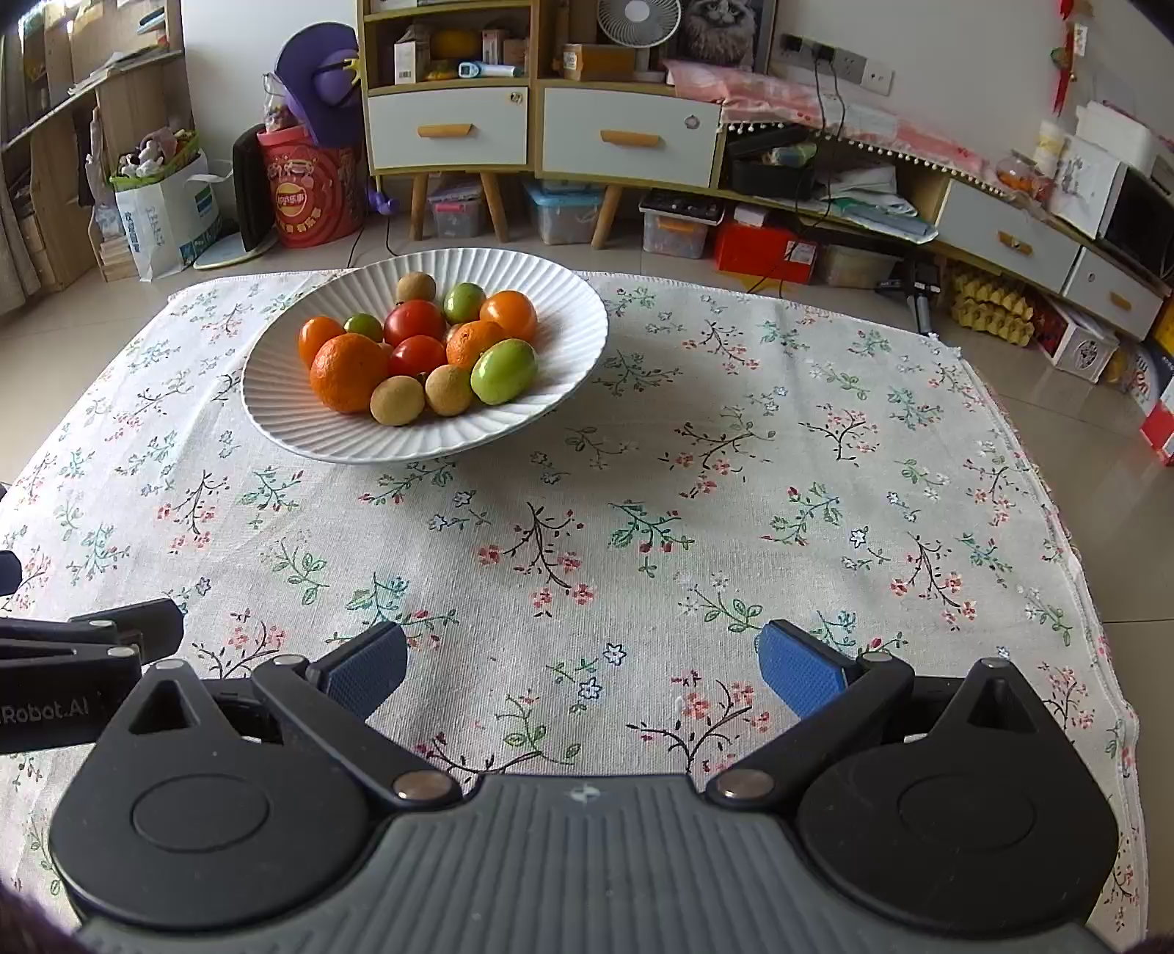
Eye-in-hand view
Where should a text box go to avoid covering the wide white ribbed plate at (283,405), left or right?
right
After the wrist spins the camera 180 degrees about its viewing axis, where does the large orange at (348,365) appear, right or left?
right
